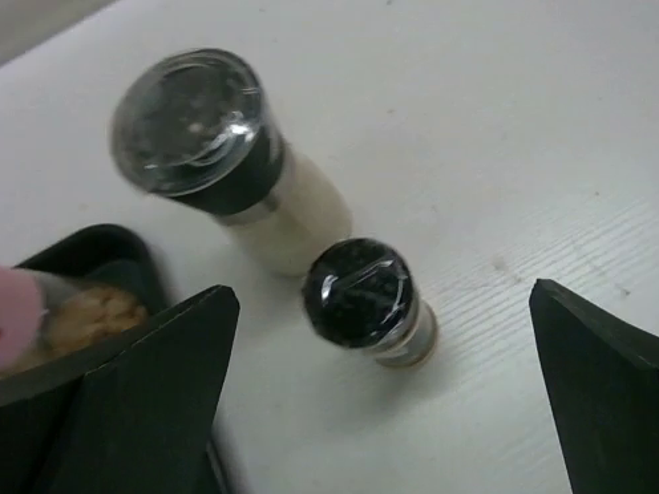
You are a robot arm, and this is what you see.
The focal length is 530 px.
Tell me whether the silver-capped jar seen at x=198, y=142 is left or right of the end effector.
left

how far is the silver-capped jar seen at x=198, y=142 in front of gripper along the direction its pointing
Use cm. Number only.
6.4

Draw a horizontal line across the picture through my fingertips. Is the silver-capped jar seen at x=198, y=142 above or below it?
above

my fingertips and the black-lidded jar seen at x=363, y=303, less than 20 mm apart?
no

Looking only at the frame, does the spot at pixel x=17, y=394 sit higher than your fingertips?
no

